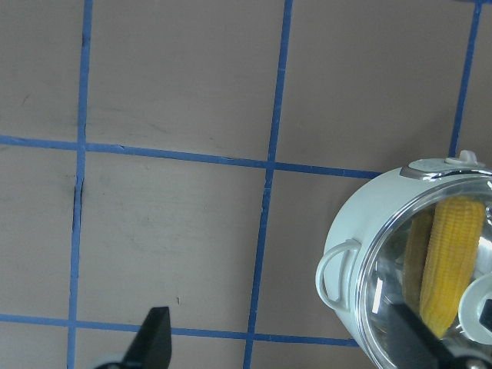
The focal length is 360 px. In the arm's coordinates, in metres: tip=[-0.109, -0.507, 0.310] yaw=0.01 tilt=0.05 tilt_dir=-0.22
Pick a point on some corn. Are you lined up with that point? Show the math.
Corn: at (458, 218)
Spot straight below the gripper: (246, 202)
Gap right in the image: about 0.229 m
Gap up in the image: about -0.008 m
Image right, in the arm's axes = (cos(yaw), sin(yaw)) = (cos(0.01), sin(0.01)) = (1.000, 0.010)
Image up, in the arm's axes = (-sin(yaw), cos(yaw)) = (-0.010, 1.000)
Move = gap right * image right + gap up * image up = 0.229 * (1.000, 0.010) + (-0.008) * (-0.010, 1.000) = (0.229, -0.006) m
Goal = tip + move = (-0.109, -0.507) + (0.229, -0.006) = (0.120, -0.513) m
Distance to move = sqrt(0.229^2 + (-0.006)^2) = 0.229 m
Lined up (within 0.02 m)? 0.229 >= 0.02, so no
